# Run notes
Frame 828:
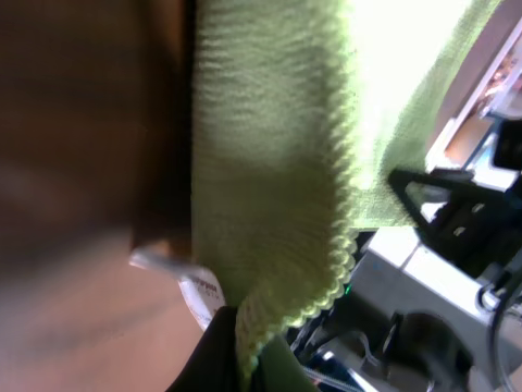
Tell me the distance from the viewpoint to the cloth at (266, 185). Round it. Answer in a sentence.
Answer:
The depth of the cloth at (266, 185) is 3 in.
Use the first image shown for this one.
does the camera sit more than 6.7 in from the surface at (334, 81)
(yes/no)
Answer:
No
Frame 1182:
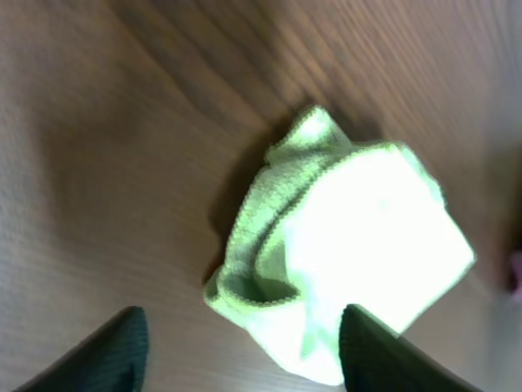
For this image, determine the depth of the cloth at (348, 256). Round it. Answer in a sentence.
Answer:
The range from the camera to the cloth at (348, 256) is 8 in.
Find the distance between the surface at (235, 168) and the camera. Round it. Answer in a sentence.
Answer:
From the lens, the surface at (235, 168) is about 7 in away.
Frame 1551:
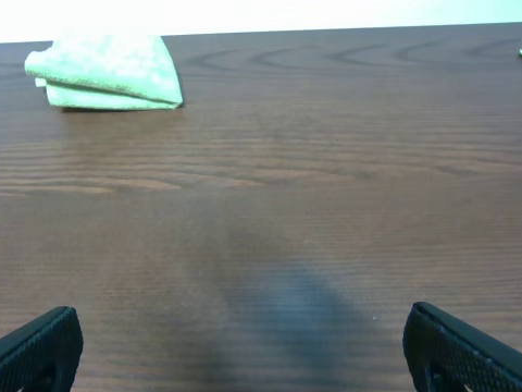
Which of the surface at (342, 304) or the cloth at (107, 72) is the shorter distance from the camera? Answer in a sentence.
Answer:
For the surface at (342, 304) versus the cloth at (107, 72), closer to the camera is the surface at (342, 304).
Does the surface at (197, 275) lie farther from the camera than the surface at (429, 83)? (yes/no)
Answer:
No
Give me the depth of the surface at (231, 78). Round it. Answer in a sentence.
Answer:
The z-distance from the camera to the surface at (231, 78) is 18 in.
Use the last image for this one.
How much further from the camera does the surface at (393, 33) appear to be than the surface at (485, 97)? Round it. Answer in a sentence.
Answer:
Compared with the surface at (485, 97), the surface at (393, 33) is farther from the lens by 5 in.
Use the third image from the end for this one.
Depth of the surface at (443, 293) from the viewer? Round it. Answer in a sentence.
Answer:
The scene depth at the surface at (443, 293) is 124 in.
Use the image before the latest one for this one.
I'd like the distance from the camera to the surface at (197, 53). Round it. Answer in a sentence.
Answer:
By my estimate, the surface at (197, 53) is 6 in from the camera.
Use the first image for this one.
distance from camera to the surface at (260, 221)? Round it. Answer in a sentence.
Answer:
The surface at (260, 221) is at a depth of 4 in.
